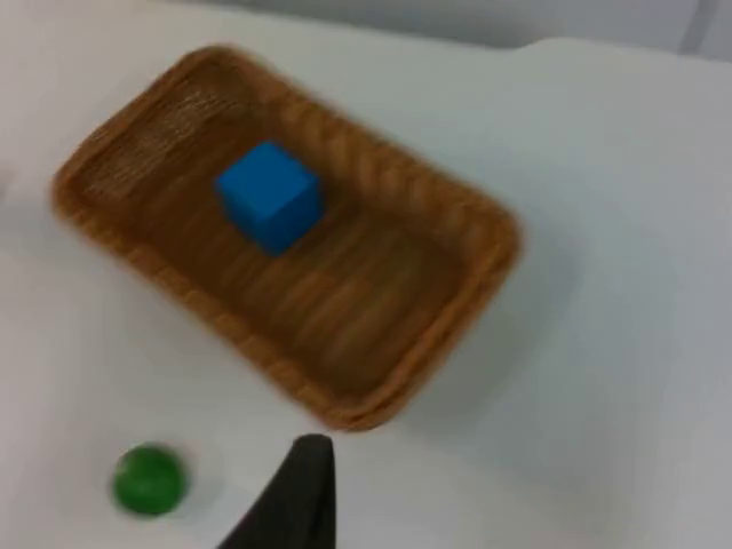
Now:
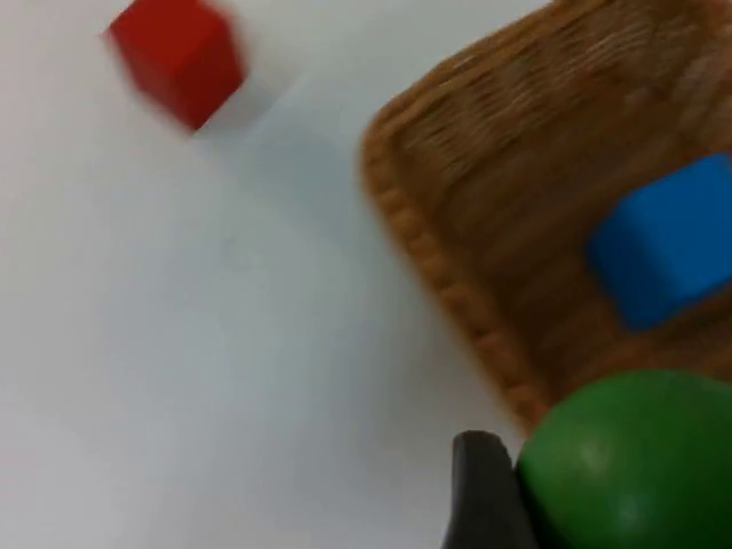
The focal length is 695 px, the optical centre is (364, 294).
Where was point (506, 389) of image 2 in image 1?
[180, 296]
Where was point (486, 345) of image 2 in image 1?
[161, 276]
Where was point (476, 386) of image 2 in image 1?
[195, 321]
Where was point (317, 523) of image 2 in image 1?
[100, 436]
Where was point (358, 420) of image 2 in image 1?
[118, 365]
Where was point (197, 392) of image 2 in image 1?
out of view
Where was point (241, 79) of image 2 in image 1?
out of view
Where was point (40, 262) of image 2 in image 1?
out of view
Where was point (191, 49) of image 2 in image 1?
out of view
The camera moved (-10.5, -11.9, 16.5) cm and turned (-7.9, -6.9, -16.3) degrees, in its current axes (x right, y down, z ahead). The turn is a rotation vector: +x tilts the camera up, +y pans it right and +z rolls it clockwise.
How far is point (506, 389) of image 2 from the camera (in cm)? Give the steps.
Match in image 1: (180, 296)
Lens distortion: small
Corrected for the turn = (180, 296) rotated by (7.9, 6.9, 16.3) degrees = (285, 162)
Shift in y = 162 - 389 = -227 px
Pixels from centre = 162 - 294 = -132 px
Depth = (focal length * move down - pixels from centre * move ahead) / shift = (695 * (-11.9) - (-132) * 16.5) / (-227) = (-8270.5 - (-2178)) / (-227) = -6092.5 / (-227) = 26.8 cm
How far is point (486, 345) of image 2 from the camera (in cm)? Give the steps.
Match in image 1: (161, 276)
Lens distortion: small
Corrected for the turn = (161, 276) rotated by (7.9, 6.9, 16.3) degrees = (272, 138)
Shift in x = 272 - 486 = -214 px
Pixels from centre = 272 - 364 = -92 px
Depth = (focal length * move right - pixels from centre * move ahead) / shift = (695 * (-10.5) - (-92) * 16.5) / (-214) = (-7297.5 - (-1518)) / (-214) = -5779.5 / (-214) = 27.0 cm
